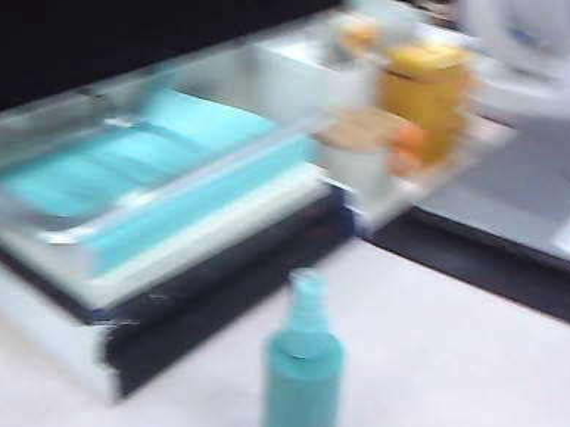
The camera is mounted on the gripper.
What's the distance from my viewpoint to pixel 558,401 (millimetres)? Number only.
464
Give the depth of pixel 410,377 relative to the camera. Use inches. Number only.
18.8
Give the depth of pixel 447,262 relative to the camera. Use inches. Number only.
23.5
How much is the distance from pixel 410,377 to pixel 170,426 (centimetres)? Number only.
16.8
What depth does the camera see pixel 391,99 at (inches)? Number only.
29.0
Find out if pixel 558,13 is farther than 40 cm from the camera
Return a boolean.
true
